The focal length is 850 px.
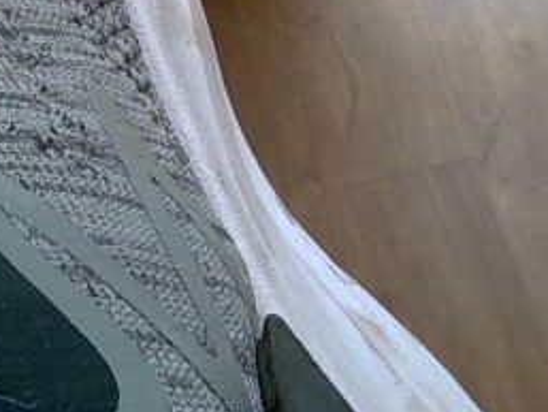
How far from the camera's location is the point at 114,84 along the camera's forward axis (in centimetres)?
10.8

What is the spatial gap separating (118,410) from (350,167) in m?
0.587

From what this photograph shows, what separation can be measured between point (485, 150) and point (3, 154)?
22.89 inches

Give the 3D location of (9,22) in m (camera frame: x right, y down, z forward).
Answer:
(-0.034, -0.023, 0.104)

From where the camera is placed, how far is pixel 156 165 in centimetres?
10.1

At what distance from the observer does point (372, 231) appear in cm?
62.5

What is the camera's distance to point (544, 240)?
602 mm

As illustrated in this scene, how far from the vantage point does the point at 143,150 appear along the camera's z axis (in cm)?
10.1

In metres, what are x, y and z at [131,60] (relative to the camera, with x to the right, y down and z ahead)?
(-0.020, -0.020, 0.115)

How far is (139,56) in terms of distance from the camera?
4.66 inches

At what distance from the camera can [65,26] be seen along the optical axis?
111 millimetres

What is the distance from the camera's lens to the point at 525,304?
586mm

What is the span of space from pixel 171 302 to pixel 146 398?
12mm

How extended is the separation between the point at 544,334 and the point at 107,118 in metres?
0.520

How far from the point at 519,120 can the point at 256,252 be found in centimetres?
56.1

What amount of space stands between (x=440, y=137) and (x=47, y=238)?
0.589 meters

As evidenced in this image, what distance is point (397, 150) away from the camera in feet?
2.126

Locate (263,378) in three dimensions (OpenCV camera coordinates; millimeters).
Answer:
(-1, 16, 81)
